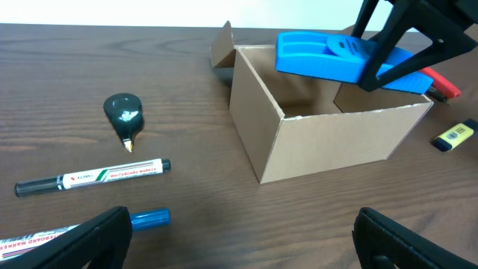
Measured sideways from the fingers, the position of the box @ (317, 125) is 7.3 centimetres to the right.
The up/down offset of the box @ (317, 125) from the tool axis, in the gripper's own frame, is 2.1 centimetres down.
